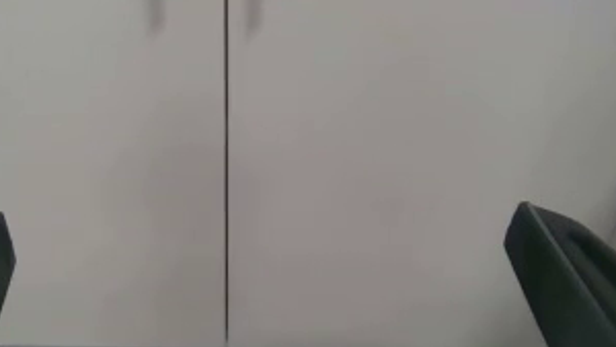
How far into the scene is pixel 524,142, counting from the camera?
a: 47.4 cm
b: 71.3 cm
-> b
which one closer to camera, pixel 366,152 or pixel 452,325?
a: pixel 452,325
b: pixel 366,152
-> b
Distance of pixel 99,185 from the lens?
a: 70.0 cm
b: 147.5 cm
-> a
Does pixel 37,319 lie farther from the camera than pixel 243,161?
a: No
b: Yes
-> b
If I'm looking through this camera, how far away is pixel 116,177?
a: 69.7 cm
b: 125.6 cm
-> a
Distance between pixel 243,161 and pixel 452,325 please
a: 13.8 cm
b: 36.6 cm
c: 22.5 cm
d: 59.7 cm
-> b
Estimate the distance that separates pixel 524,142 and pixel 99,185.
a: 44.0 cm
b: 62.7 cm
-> a
